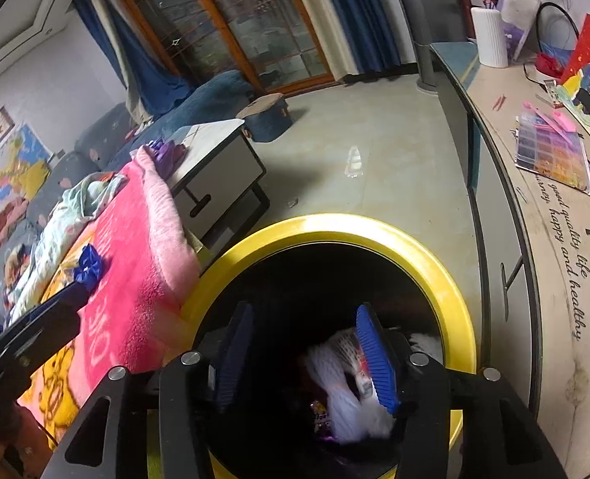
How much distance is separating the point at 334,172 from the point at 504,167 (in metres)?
0.88

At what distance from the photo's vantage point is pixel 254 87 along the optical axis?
216.7 cm

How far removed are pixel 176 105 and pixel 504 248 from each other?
248.7cm

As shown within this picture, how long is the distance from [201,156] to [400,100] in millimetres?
1241

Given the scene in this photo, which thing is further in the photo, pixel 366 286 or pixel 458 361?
pixel 366 286

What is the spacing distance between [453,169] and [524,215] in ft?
2.51

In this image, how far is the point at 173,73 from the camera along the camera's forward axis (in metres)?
2.13

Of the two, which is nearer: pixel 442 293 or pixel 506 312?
pixel 442 293

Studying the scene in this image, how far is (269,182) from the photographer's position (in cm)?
127.7

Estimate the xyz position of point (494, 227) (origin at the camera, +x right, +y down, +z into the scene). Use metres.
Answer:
(0.382, -0.025, 0.388)

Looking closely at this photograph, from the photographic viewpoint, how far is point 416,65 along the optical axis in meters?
1.44

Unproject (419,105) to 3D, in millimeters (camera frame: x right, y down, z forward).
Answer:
(713, -787, 1226)

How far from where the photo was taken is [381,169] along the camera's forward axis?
39.95 inches

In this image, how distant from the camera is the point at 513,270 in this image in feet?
0.89

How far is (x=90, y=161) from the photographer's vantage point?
2062 millimetres

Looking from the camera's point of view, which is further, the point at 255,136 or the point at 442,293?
the point at 255,136

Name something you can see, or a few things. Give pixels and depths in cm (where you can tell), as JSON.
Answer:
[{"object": "small purple wrapper", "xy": [320, 414], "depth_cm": 29.5}, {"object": "yellow-rimmed bin", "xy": [445, 276], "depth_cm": 15.5}, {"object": "bead tray", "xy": [552, 154]}, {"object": "crumpled blue wrapper", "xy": [88, 263], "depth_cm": 28.8}, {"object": "white vase", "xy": [490, 36]}]

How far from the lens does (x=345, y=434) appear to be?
0.26m
